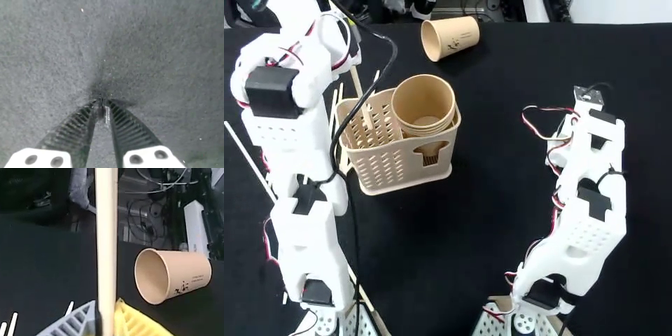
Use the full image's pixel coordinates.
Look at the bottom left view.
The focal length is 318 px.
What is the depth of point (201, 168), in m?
1.458
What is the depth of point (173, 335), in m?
0.419
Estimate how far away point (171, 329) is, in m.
0.422
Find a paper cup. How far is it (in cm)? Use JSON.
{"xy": [170, 275], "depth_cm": 38.8}
